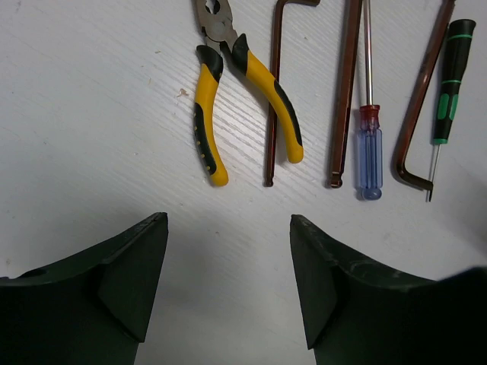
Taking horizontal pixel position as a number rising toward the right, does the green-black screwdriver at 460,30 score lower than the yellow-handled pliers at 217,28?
No.
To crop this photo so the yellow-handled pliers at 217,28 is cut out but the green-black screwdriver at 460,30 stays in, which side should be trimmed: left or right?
Left.
